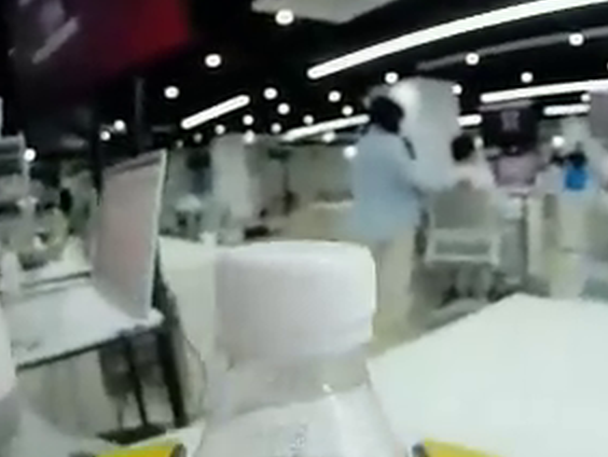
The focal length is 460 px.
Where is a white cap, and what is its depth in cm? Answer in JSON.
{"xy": [292, 305], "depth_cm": 7.8}
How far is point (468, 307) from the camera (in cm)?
302.1
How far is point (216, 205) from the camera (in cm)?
518.0
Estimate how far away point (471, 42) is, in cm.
473.3
